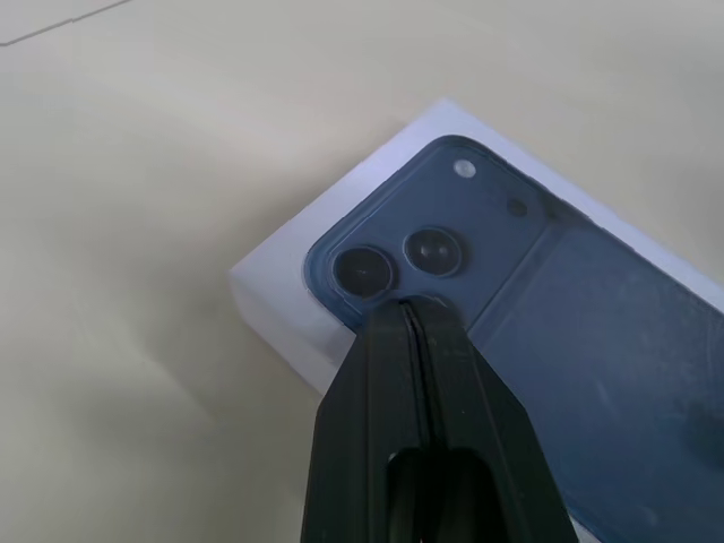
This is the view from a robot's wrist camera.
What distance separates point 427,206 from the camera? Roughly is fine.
Approximately 12 cm.
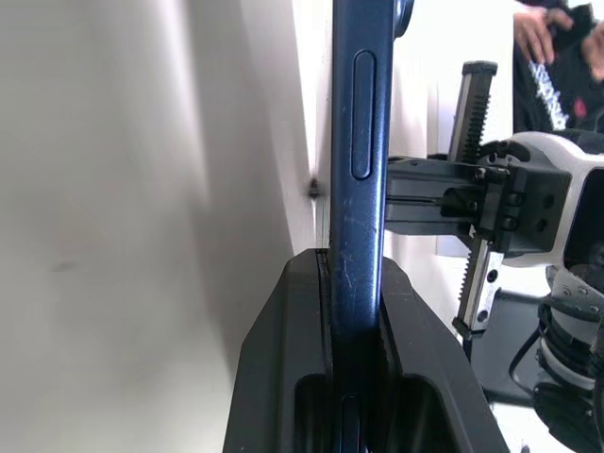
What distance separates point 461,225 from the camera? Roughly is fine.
Approximately 16 cm.
